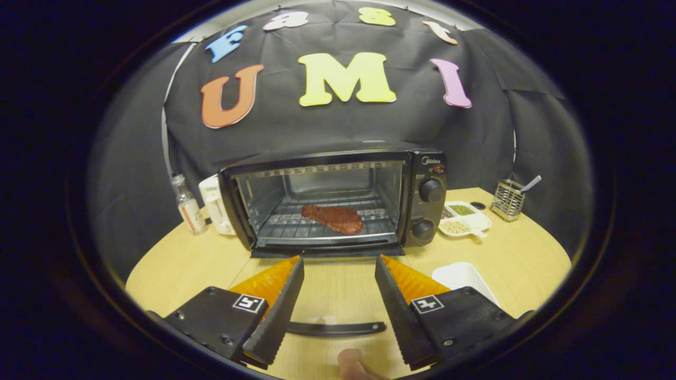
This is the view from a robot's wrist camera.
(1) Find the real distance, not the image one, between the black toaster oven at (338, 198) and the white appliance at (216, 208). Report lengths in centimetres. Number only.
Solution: 30.0
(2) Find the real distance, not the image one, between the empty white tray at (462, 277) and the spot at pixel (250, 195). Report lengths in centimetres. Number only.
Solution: 36.5
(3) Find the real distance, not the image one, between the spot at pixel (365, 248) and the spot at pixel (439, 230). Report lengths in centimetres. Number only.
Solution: 18.8
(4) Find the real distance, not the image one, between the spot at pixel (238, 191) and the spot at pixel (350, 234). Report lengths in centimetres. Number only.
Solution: 20.1
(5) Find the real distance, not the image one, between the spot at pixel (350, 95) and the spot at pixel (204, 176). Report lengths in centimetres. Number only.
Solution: 70.3
